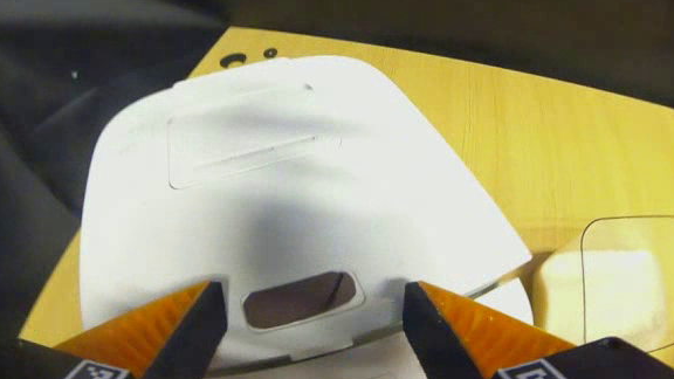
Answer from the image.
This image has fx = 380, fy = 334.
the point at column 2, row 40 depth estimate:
39.0 centimetres
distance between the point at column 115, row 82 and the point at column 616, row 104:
94.3 centimetres
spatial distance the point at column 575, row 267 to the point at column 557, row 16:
35.9 centimetres
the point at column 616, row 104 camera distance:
51.3 centimetres
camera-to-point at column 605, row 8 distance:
34.5 centimetres
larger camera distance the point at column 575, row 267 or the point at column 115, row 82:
the point at column 115, row 82
